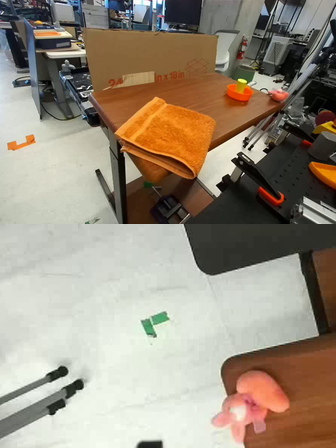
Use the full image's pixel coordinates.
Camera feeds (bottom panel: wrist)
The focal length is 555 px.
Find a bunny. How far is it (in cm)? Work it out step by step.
Location: (262, 391)
Endpoints: (235, 392), (265, 426)
Span in the image = sqrt((265 - 235)^2 + (426 - 392)^2) = 45 px
Actual span ≈ 4.6 cm
Distance from the camera = focal length * actual span / span in the image = 555 * 4.6 / 45 = 56.7 cm
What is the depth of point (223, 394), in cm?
147.6
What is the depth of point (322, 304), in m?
1.157
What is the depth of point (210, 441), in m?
1.553
